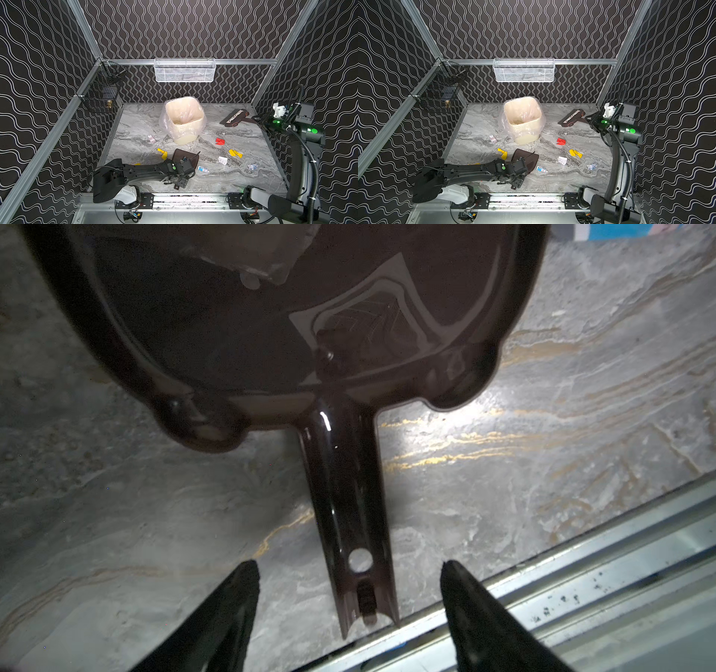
Q1. What is the remaining forward travel for the fingers to reach the dustpan handle near (349, 503), in m?
A1. The approach-axis offset between the TCP and the dustpan handle near (349, 503) is 0.031 m.

Q2. What planar move lines the claw up with the dustpan handle near (349, 503), no forward motion, in m?
A2. Pointing the fingers straight at the dustpan handle near (349, 503) calls for a shift of 0.000 m left and 0.008 m up.

